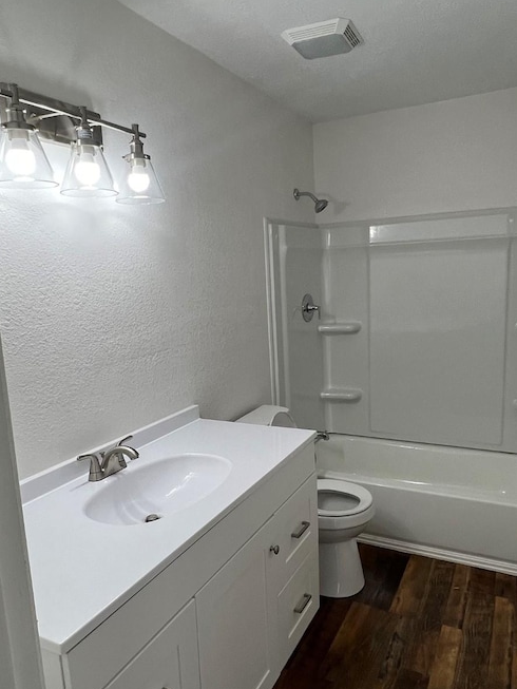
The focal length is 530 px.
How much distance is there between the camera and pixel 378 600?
226 centimetres

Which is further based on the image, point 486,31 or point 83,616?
point 486,31

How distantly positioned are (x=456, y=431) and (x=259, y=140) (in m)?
1.98

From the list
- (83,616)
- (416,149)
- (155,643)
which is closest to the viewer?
(83,616)

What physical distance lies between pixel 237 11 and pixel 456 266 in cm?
183

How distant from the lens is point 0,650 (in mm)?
484

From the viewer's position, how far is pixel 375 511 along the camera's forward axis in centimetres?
257

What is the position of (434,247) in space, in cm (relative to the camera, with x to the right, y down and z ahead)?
(101, -56, 309)

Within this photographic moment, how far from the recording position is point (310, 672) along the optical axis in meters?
1.86

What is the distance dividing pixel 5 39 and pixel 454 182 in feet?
7.61

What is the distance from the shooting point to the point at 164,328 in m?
2.01

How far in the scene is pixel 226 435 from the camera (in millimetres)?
1961

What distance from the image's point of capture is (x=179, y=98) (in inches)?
81.1

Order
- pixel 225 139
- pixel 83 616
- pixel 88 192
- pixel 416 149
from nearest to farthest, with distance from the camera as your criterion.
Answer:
pixel 83 616, pixel 88 192, pixel 225 139, pixel 416 149

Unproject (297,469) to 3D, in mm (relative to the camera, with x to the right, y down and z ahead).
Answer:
(135, 437, 1851)

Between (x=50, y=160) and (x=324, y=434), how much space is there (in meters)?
2.06

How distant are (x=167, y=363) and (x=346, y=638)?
1271 mm

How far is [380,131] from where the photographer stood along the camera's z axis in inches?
122

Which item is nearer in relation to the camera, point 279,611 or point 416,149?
point 279,611

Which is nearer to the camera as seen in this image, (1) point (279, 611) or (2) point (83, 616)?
(2) point (83, 616)

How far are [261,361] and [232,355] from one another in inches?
11.2

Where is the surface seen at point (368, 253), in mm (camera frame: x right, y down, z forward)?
(675, -553, 3272)

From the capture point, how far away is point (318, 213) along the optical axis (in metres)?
3.31
